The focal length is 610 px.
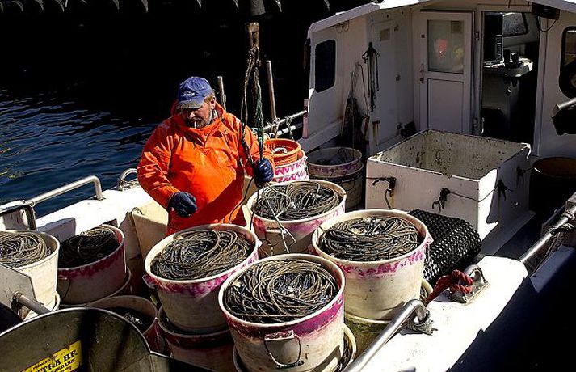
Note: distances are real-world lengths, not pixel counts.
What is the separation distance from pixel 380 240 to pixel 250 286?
0.93 m

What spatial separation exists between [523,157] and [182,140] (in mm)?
3542

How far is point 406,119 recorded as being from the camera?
7.93 m

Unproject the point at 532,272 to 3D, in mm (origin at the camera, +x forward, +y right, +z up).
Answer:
(4668, 1883, -662)

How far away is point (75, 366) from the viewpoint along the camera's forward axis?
11.2ft

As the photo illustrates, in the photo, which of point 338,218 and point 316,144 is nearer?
point 338,218

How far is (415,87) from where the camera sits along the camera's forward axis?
7.84 metres

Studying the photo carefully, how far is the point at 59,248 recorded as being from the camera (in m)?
5.15

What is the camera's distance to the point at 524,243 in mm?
6035

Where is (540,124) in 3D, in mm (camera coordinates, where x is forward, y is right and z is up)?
(6844, 2842, 697)

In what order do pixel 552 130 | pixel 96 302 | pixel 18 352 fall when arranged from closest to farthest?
pixel 18 352
pixel 96 302
pixel 552 130

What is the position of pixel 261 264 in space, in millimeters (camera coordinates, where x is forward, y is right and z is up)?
(3885, -171, -504)

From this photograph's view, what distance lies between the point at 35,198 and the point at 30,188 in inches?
365

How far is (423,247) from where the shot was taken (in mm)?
3979

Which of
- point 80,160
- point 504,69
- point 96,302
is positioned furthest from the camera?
point 80,160

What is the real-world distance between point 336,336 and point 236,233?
117 cm

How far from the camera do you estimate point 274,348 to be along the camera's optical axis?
338cm

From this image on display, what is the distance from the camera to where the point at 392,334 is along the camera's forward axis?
336 cm

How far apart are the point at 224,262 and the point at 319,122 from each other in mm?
4041

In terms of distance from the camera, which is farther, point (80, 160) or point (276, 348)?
point (80, 160)

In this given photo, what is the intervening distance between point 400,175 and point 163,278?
117 inches

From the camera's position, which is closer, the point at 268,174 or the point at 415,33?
the point at 268,174

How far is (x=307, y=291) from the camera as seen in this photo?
11.7ft
